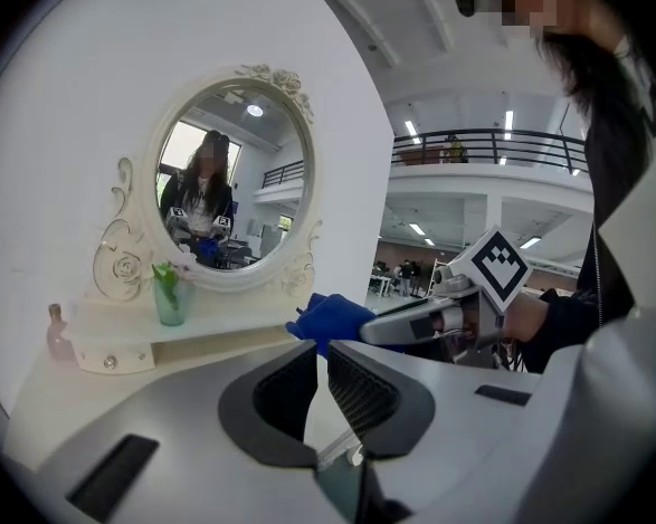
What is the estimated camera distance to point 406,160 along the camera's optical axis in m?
2.60

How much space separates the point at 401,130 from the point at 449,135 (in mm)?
2298

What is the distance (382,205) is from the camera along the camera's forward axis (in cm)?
105.6

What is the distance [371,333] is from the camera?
169 mm

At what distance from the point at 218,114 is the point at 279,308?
24.06 inches

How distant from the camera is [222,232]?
423 mm

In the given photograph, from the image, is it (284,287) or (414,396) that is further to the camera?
(284,287)

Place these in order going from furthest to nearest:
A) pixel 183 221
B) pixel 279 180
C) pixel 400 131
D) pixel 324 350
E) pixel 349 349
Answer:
pixel 400 131 → pixel 279 180 → pixel 183 221 → pixel 324 350 → pixel 349 349

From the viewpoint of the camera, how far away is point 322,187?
0.60m

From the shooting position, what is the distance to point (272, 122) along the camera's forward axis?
44.0 cm

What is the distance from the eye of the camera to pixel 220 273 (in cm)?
41.7

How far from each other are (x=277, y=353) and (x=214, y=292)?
418 mm

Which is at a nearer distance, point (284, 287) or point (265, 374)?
point (265, 374)

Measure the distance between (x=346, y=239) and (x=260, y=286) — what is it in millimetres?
458

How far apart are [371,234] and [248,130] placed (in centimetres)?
81.5

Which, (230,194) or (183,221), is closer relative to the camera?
(183,221)

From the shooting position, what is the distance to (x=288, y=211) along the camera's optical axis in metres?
0.58

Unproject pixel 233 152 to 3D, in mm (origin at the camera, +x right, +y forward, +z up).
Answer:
(-271, 389, 310)

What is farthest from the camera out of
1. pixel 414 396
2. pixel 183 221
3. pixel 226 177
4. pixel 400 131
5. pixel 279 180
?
pixel 400 131

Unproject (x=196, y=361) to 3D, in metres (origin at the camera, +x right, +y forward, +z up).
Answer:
(-0.303, 0.300, -0.233)

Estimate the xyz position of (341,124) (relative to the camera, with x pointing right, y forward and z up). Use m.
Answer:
(0.057, 0.600, 0.593)

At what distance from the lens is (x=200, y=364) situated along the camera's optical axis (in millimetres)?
298

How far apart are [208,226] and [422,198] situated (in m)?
3.61
